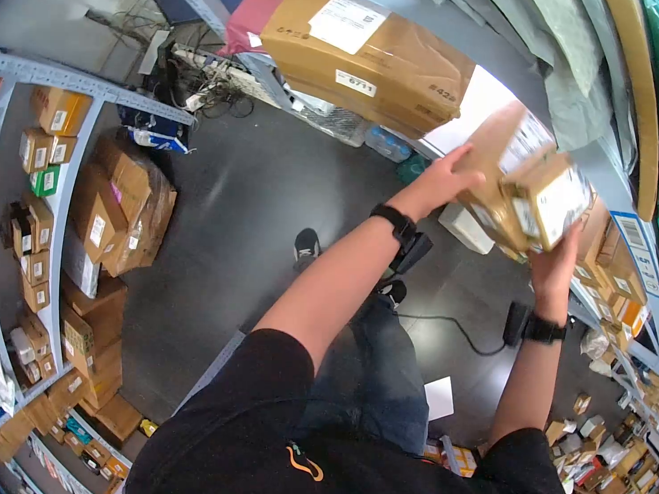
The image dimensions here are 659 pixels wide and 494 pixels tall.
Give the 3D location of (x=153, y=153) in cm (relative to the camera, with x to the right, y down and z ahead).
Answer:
(-80.1, -42.0, 99.7)

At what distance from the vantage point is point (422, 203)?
35.6 cm

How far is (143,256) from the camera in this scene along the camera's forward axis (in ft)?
3.355

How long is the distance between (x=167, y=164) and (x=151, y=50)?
529 mm

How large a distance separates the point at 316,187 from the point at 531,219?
100.3 centimetres

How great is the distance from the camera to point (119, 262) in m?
0.962

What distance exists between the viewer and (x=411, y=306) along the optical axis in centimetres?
114.2

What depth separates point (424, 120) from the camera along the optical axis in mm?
339

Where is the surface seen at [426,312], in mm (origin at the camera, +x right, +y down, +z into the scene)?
(435, 294, 1146)

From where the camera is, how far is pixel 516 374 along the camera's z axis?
315 mm

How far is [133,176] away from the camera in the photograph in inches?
34.38

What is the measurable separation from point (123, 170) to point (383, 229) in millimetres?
1092

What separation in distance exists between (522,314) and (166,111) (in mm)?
1223

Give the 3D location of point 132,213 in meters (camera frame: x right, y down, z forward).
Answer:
(-0.817, -0.132, 0.914)

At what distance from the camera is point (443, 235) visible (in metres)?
0.998

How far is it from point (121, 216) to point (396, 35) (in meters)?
1.191

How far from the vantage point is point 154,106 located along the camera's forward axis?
76.6 centimetres
